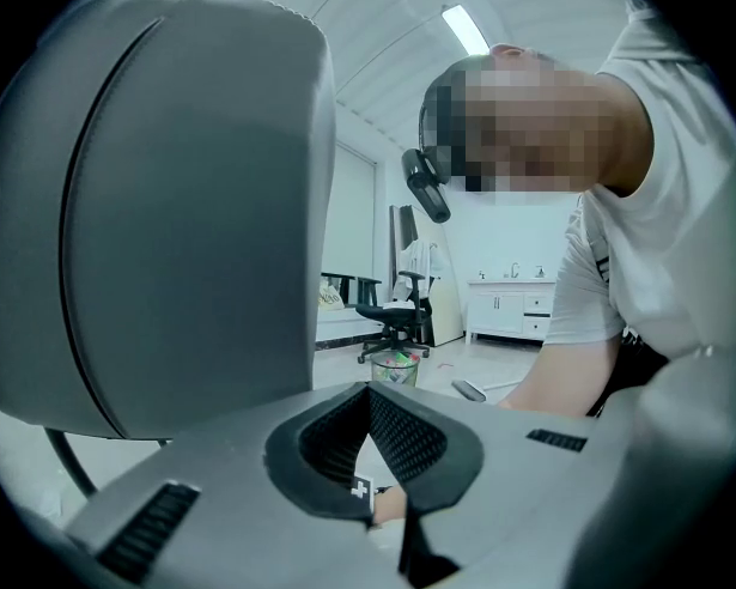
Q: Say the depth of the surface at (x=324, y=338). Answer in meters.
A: 1.76
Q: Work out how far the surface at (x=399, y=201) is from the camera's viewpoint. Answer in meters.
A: 2.56
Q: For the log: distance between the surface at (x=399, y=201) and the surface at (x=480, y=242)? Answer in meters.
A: 1.39
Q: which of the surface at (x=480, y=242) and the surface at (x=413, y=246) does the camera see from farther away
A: surface at (x=480, y=242)
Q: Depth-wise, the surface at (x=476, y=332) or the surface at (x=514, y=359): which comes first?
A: surface at (x=514, y=359)
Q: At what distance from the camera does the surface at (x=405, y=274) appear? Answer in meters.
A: 1.32
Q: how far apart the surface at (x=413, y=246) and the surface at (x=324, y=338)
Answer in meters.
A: 1.34
